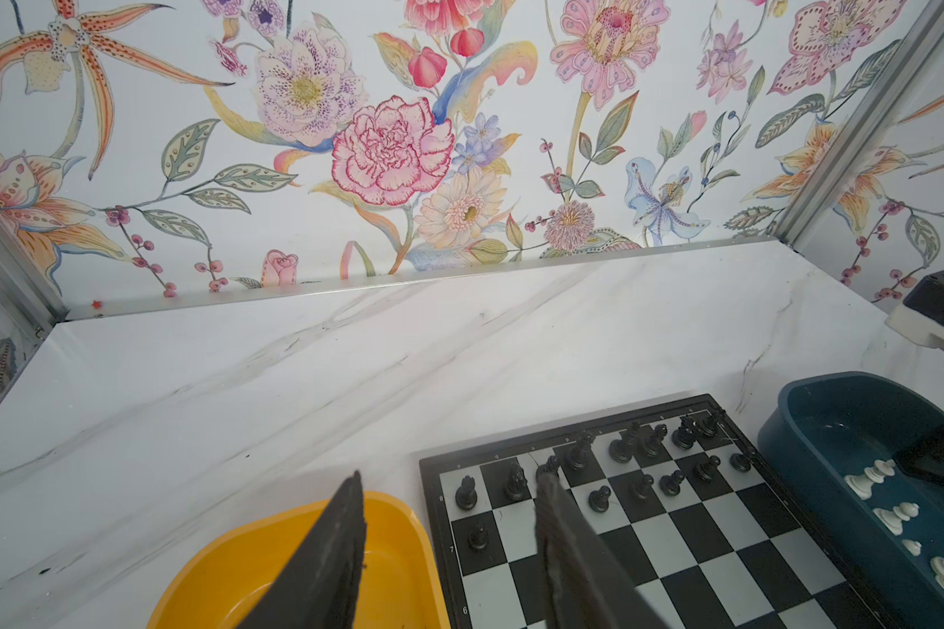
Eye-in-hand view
**Question:** Turning the image 90 degrees counterclockwise, in which half would the yellow tray located at [222, 581] land, top or bottom? Return JSON.
**Answer:** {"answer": "bottom"}

**Question:** Splitting the image down the middle and listing items per half, on which half's list, right or left, does the yellow tray located at [222, 581] appear? Return JSON.
**Answer:** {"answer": "left"}

